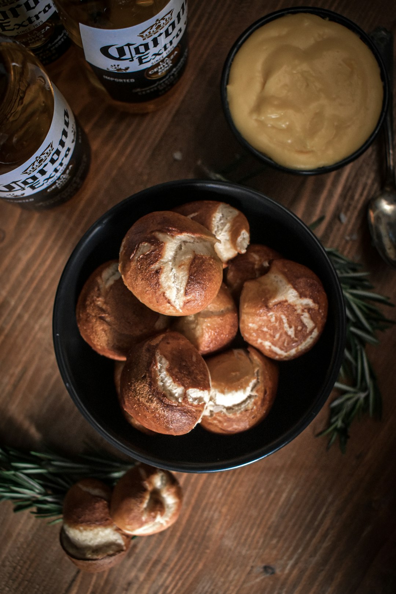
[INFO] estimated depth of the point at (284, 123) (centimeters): 40.1
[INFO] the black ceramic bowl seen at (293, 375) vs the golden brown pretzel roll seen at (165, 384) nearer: golden brown pretzel roll
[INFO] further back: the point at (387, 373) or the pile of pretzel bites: point at (387, 373)
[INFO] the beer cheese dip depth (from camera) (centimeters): 40.2
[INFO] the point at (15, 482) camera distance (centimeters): 43.7
